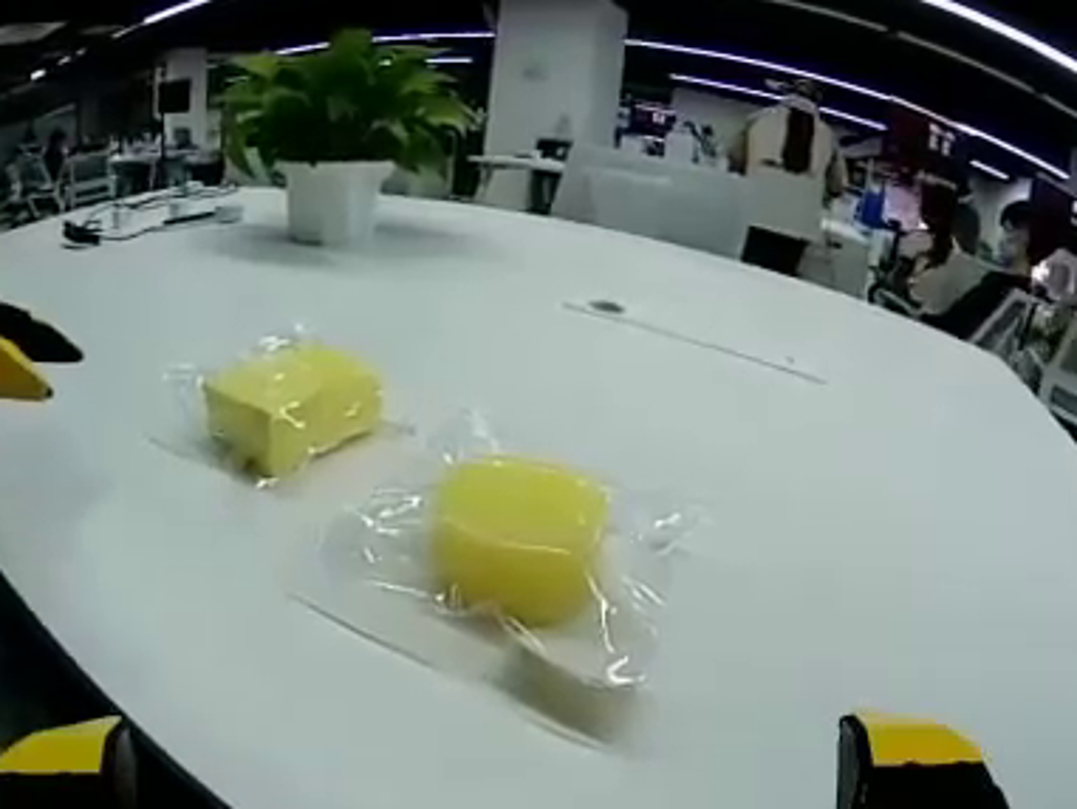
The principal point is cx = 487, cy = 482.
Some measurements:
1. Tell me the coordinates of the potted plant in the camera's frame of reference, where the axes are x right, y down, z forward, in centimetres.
(-17.9, -48.4, 68.7)
